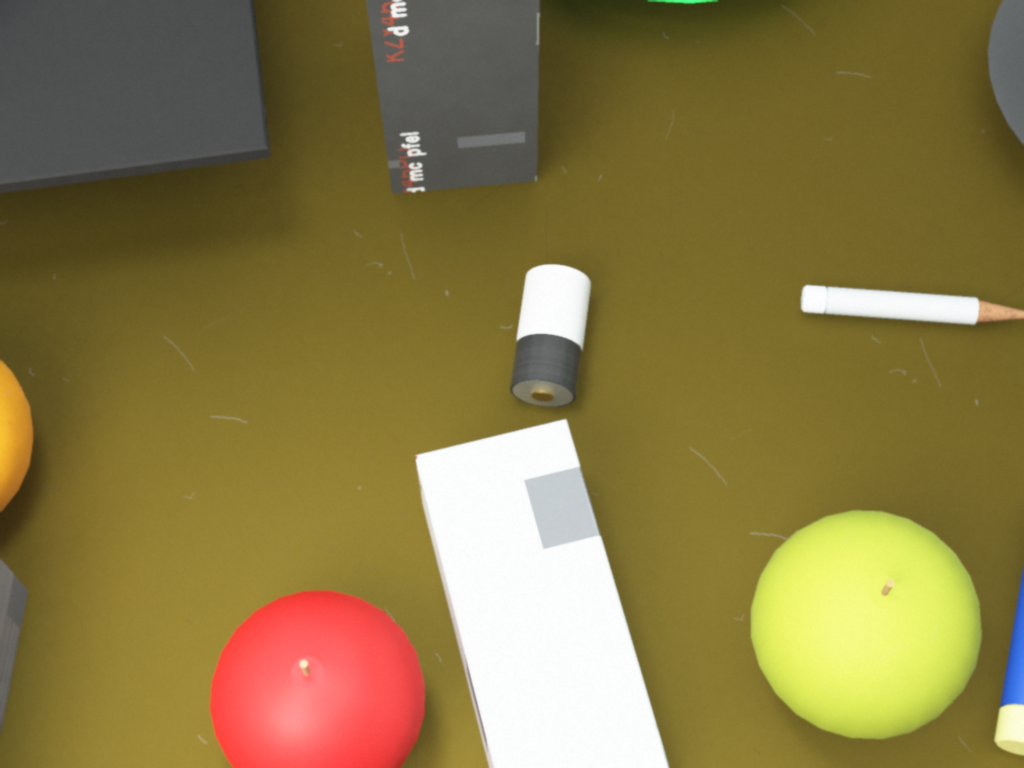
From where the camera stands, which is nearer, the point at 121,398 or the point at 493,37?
the point at 493,37

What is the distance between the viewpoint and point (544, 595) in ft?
1.97

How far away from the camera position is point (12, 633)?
0.64 m

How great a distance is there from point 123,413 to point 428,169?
157 millimetres

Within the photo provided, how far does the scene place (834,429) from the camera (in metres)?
0.68

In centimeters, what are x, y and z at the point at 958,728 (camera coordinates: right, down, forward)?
(16.2, 12.5, 63.1)

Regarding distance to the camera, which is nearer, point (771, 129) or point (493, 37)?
point (493, 37)

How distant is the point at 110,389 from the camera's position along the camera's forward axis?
689 millimetres

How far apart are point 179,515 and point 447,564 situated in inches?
4.85

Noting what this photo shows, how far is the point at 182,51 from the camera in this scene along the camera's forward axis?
660 mm

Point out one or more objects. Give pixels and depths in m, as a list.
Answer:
- battery (550, 336): 0.668 m

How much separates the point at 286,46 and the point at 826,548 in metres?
0.33

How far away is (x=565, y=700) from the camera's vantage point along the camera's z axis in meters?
0.58

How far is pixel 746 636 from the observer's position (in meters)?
0.65

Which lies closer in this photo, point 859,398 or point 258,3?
point 859,398

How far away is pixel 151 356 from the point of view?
0.69m

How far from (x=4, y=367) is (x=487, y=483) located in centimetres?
18.5

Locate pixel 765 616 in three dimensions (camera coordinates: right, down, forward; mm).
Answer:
(87, 80, 596)
